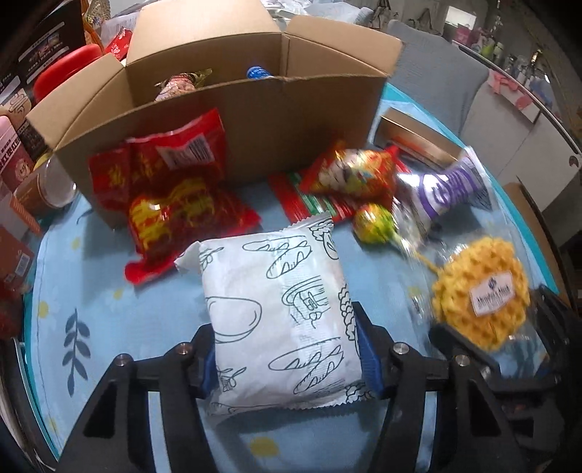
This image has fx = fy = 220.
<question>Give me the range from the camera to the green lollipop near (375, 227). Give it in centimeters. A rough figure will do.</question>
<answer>approximately 13 cm</answer>
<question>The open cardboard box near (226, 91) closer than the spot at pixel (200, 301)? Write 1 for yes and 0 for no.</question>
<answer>1</answer>
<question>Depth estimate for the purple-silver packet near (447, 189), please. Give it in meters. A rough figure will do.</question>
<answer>approximately 0.13 m</answer>
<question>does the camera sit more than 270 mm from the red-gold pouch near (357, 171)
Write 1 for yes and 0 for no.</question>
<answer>0</answer>
